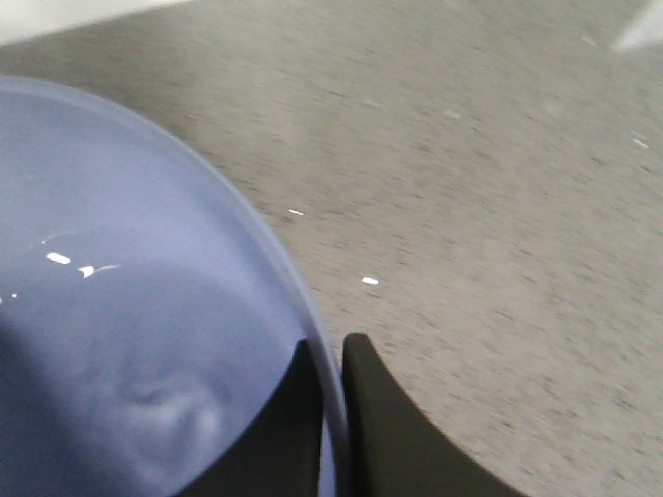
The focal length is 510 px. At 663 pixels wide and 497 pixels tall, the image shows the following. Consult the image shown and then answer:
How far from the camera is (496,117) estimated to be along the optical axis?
1.096ft

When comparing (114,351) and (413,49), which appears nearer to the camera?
(114,351)

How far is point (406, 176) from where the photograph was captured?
0.328m

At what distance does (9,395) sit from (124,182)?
75 mm

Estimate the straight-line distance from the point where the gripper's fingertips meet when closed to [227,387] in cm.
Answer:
4.9

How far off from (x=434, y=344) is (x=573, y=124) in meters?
0.169

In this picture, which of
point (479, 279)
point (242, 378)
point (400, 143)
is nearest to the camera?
point (242, 378)

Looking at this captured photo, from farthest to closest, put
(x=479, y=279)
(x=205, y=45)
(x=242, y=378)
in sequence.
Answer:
(x=205, y=45) → (x=479, y=279) → (x=242, y=378)

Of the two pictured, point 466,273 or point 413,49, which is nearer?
point 466,273

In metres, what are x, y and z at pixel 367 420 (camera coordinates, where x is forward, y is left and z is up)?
(0.080, -0.005, -0.029)

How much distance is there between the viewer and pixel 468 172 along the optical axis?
326mm

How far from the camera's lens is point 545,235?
31.2 cm

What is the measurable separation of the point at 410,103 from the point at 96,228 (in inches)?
9.51

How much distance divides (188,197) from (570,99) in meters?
0.283

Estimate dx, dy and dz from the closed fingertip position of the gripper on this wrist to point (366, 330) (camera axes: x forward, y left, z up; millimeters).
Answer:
(184, -17, -23)

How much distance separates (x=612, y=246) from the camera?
0.308 metres

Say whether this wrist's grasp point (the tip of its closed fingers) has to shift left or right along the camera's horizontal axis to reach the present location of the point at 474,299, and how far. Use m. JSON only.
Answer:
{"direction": "right", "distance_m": 0.083}

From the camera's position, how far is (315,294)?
312 millimetres

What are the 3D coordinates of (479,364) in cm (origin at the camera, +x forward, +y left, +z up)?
(29.3, -8.3, -7.3)

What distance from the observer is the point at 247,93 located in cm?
34.8

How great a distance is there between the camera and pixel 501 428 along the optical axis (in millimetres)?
287

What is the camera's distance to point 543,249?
0.310m

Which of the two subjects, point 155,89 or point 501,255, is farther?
point 155,89

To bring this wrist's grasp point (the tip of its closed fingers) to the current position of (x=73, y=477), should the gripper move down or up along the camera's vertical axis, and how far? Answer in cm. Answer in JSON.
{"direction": "down", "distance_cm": 4.0}

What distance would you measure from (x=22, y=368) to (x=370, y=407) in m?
0.123

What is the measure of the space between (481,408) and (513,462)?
0.108 feet

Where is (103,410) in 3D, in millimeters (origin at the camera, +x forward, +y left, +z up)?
(155, 70, -52)
